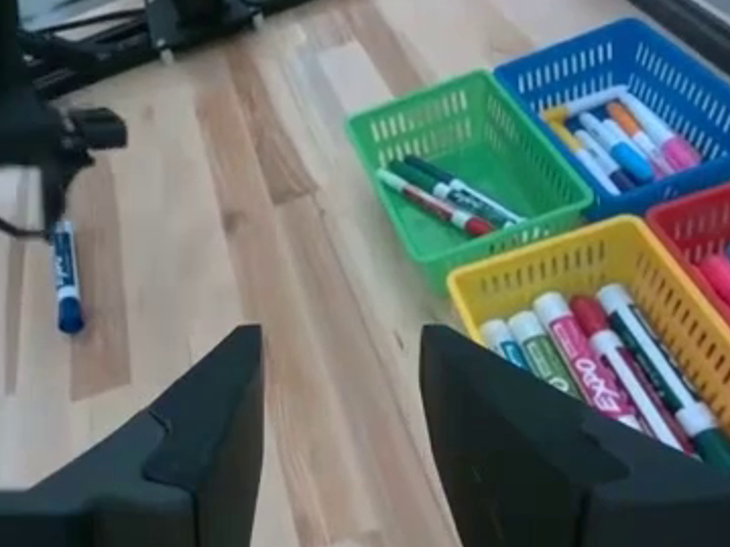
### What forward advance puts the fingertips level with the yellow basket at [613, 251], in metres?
0.25 metres

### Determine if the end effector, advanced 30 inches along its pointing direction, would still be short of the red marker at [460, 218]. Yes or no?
no

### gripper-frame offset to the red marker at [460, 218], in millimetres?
right 114 millimetres, then down 94 millimetres, then forward 333 millimetres

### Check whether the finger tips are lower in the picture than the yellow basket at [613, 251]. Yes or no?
yes

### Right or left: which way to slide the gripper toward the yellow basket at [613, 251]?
right

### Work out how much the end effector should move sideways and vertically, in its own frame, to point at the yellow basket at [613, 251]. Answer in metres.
right 0.18 metres, then down 0.08 metres

